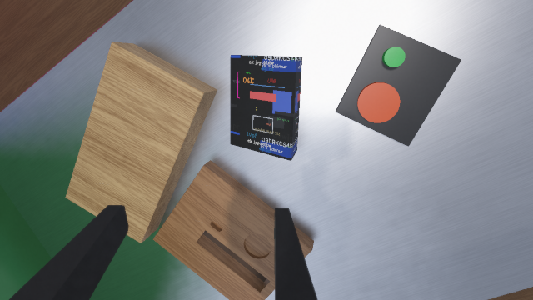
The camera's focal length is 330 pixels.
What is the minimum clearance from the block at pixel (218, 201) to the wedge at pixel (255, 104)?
3.5 cm.

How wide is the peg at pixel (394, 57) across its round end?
1.9 cm.

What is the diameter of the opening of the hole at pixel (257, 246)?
3.6 cm.

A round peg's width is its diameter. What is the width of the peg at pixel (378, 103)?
4.2 cm.

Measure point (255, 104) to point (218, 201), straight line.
13.5 cm.

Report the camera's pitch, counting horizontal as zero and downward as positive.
70°.

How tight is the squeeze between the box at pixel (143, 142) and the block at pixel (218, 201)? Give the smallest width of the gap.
0.7 cm.

